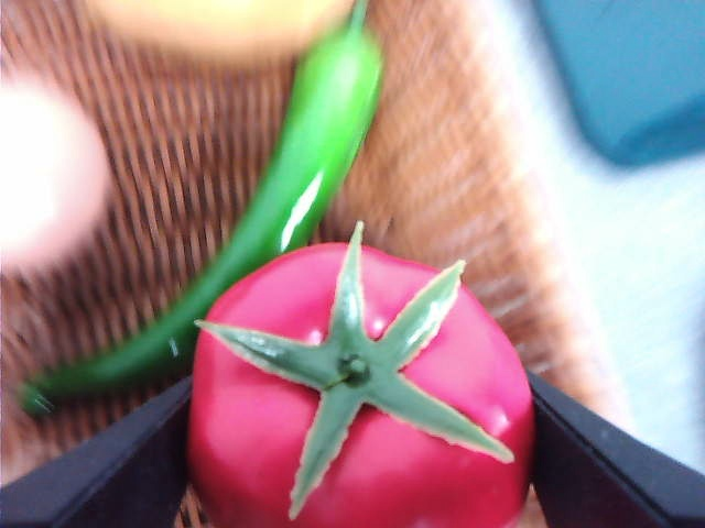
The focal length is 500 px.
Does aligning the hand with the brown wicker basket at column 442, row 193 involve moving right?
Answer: yes
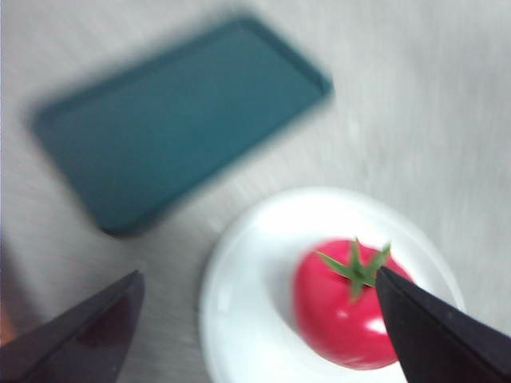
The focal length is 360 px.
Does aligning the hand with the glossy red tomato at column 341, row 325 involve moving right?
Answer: yes
